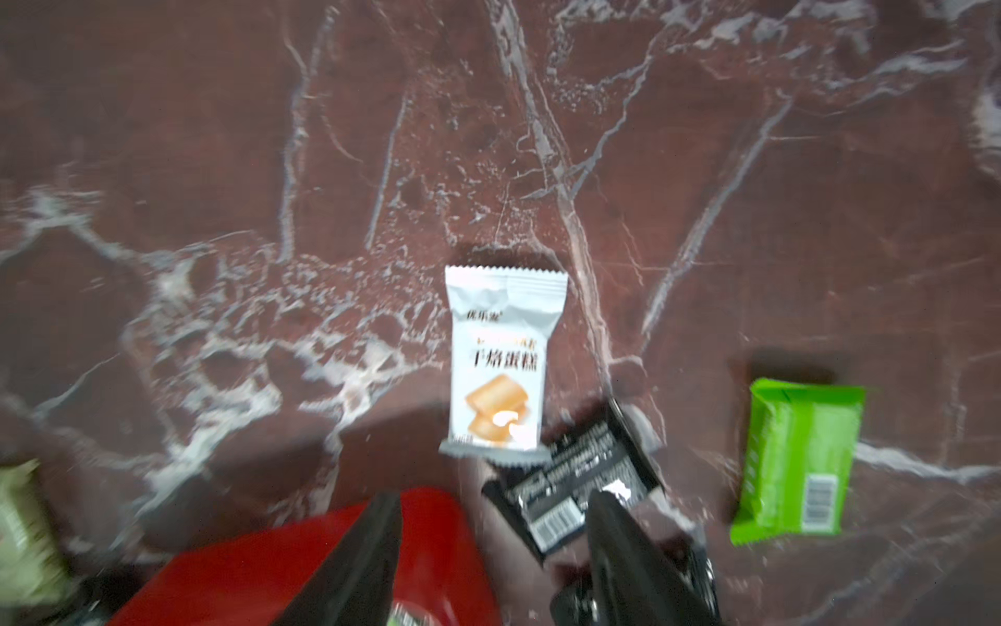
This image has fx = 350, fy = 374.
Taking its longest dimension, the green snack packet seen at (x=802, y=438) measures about 3 inches.
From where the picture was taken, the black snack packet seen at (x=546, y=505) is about 7 inches away.
